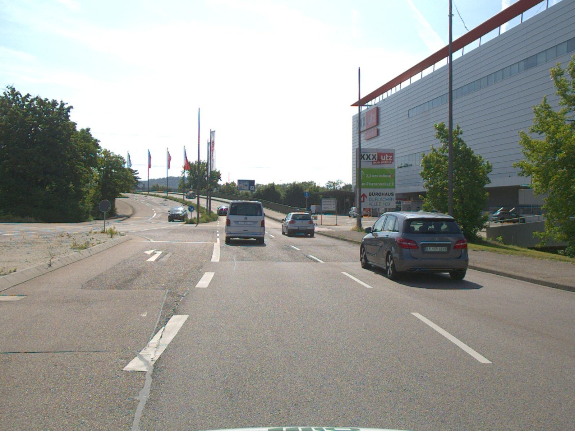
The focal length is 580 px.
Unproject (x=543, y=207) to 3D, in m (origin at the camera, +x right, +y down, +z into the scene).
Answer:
(10.77, -0.32, 24.49)

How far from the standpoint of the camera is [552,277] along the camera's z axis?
12886 mm

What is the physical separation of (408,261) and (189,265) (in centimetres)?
598

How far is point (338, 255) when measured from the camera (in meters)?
19.7

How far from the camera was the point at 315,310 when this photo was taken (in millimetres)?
8749

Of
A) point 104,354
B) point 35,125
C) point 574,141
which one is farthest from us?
point 35,125

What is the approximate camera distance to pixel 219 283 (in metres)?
11.9

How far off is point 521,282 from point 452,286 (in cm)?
194

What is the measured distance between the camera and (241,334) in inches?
279

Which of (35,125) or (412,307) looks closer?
(412,307)

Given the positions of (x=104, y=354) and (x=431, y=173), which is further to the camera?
(x=431, y=173)

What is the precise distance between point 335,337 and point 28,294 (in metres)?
5.89

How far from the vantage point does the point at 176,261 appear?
16.3 m

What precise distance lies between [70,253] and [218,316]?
30.7ft

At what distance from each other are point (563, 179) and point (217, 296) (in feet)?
56.9

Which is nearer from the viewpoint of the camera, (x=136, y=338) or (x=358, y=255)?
(x=136, y=338)

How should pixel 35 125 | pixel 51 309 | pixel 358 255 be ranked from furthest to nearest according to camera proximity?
pixel 35 125 > pixel 358 255 > pixel 51 309

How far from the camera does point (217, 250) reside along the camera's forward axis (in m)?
21.1

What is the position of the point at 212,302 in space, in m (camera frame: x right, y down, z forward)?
(-1.21, 1.35, 9.46)

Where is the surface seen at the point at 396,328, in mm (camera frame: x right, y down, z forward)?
(1408, 1399, 7526)

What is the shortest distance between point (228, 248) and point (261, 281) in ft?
33.5

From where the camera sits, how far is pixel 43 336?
22.4 feet

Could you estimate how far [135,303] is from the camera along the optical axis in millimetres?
9276
